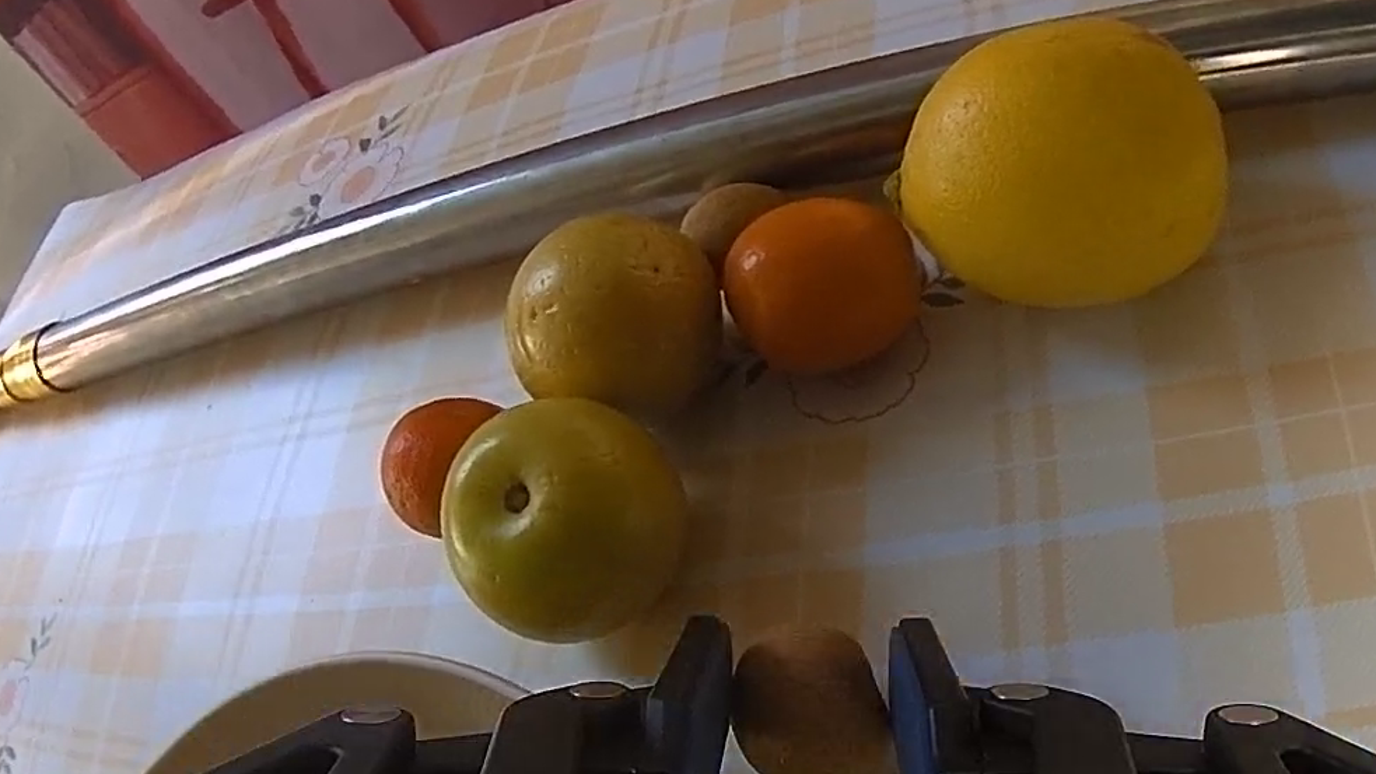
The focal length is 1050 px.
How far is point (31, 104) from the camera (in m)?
0.948
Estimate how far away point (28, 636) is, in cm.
29.3
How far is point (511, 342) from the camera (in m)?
0.214
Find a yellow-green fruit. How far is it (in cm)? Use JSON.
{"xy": [615, 312], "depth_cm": 20.3}
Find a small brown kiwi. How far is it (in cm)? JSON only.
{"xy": [811, 732], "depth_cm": 12.8}
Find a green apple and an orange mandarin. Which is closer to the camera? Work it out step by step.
Green apple: at (562, 515), depth ~ 18.0 cm
Orange mandarin: at (825, 284), depth ~ 20.3 cm
Compare the depths: 18.0 < 20.3
Closer: green apple
